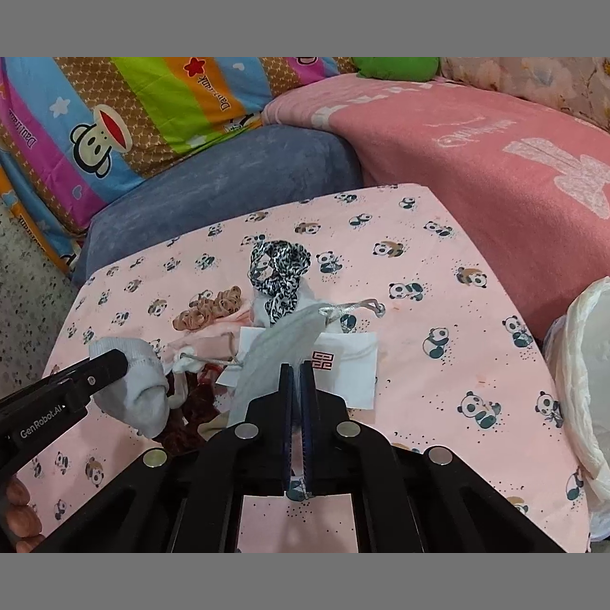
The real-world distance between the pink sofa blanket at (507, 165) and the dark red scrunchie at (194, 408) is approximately 49.4 centimetres.
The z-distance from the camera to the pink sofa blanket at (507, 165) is 31.6 centimetres.
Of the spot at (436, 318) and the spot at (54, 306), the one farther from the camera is the spot at (54, 306).
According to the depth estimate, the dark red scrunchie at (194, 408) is 21.8 centimetres from the camera.
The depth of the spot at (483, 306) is 24.2 centimetres.
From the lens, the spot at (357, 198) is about 40.6 centimetres away.
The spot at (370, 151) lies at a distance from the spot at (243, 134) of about 50.1 centimetres.
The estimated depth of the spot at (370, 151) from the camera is 56.1 centimetres.
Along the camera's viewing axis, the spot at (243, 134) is 83.9 centimetres out.
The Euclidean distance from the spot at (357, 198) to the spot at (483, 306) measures 24.5 centimetres.
